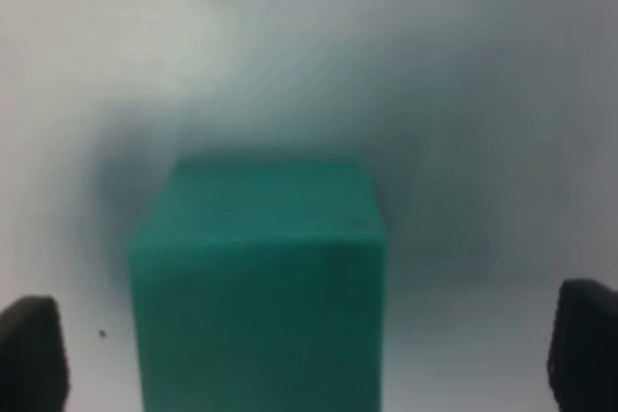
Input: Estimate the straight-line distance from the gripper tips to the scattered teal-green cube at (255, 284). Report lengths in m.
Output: 0.020 m.
